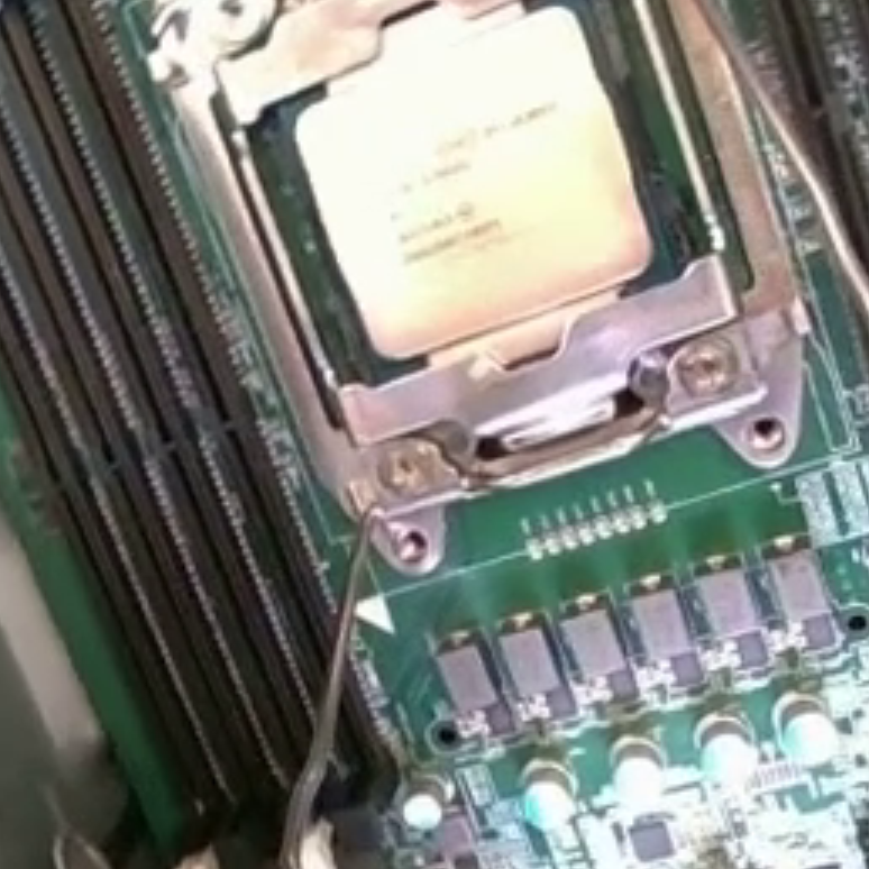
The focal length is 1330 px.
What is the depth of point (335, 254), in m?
0.193
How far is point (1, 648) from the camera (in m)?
0.221
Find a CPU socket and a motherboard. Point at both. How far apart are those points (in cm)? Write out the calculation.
CPU socket: pixel (469, 119), depth ≈ 18.4 cm
Motherboard: pixel (783, 230), depth ≈ 18.6 cm
Difference across the image ≈ 4.7 cm
Depth difference = 18.6 - 18.4 = 0.2 cm
Straight-line distance = √(difference across the image² + depth difference²) = √(4.7² + 0.2²) = 4.7 cm
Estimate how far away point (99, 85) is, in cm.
19.7
